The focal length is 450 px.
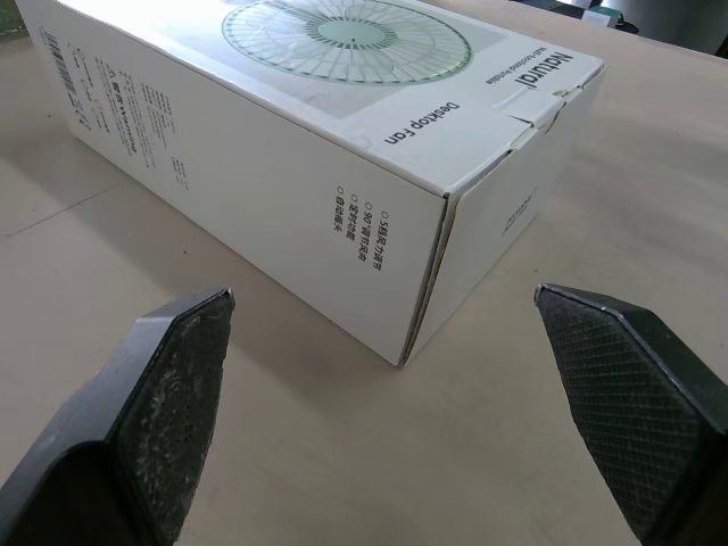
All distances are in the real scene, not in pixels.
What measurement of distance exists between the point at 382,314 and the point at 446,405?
40 mm

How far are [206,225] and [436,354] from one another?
0.122 metres

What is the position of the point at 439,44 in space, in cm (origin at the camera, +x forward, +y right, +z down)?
(20.6, 3.3, -10.4)

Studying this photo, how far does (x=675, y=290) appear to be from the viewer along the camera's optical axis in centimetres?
21.9

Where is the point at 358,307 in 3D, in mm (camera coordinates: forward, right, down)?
(166, -3, 14)

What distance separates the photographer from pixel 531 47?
0.707ft

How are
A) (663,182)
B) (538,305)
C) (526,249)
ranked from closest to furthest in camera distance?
(538,305), (526,249), (663,182)

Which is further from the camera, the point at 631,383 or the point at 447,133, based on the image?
the point at 447,133

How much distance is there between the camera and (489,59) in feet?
0.648

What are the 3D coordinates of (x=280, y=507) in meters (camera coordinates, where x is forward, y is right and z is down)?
(0.124, -0.025, 0.067)

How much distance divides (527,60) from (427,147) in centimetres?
10.6

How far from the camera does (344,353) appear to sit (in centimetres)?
17.2

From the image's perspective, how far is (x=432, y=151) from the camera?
0.427 feet

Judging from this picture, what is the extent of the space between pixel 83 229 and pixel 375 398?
0.158 m

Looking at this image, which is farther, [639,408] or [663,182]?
[663,182]

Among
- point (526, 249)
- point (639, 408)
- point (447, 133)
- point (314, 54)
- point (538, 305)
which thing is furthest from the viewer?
point (526, 249)

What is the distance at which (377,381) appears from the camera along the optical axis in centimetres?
16.5

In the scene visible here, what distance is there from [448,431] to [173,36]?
0.183 m

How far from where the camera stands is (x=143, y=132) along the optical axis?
203 millimetres

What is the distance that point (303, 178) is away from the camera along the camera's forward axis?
0.150 m

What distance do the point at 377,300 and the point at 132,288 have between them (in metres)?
0.105

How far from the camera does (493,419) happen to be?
0.511 feet

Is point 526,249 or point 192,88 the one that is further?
point 526,249
